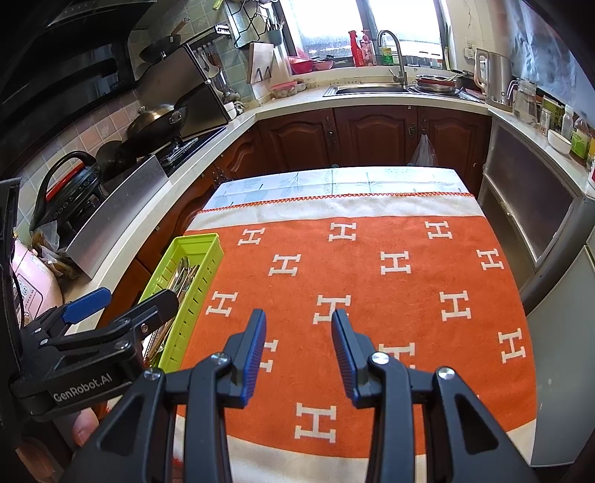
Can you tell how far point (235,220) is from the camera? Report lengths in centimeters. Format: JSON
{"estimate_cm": 48.6}
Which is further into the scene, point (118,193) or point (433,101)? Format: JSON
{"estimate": "point (433,101)"}
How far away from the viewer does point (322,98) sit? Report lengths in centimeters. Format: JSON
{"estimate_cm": 81.8}
